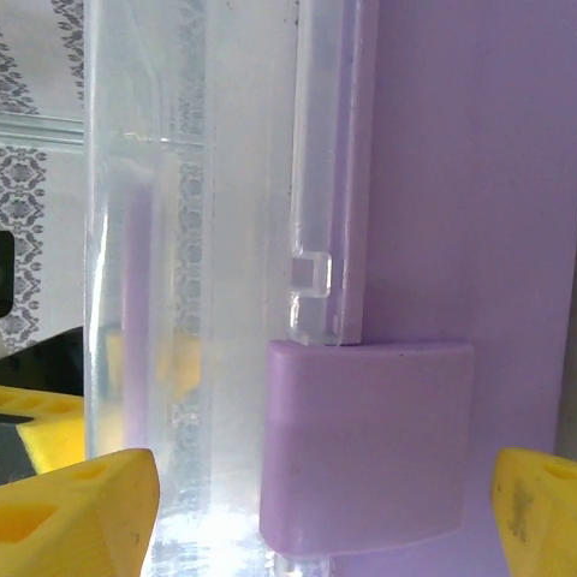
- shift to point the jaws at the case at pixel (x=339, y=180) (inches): 0 to the right / 2 up
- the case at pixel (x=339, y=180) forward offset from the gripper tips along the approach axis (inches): 1
